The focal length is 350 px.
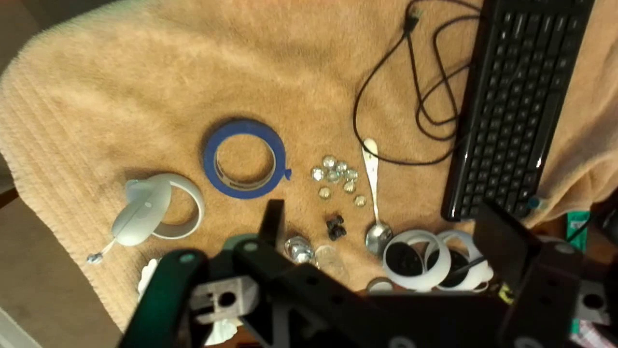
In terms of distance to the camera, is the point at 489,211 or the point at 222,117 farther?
the point at 222,117

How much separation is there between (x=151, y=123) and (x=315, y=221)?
0.863ft

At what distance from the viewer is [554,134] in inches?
20.00

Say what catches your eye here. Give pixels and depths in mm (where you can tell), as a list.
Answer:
- towel (289, 82): 454 mm
- spoon (373, 188): 518 mm
- glass gems (333, 175)

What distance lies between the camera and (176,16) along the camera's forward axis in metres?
0.42

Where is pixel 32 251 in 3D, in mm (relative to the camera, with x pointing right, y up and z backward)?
(-1134, -306, -1438)

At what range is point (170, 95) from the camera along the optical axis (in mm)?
452

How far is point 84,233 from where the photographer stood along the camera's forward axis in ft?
1.69

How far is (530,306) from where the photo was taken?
82 mm

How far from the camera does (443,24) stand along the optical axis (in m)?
0.44

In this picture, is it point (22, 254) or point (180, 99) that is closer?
point (180, 99)

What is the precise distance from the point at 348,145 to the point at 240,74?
172 mm

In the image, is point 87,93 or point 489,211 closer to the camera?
point 489,211

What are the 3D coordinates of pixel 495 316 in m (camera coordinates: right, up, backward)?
(0.045, -0.035, -0.087)

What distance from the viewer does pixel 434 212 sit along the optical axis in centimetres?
54.1

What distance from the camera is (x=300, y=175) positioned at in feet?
1.65

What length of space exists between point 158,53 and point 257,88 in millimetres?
125

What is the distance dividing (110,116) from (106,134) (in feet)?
0.09
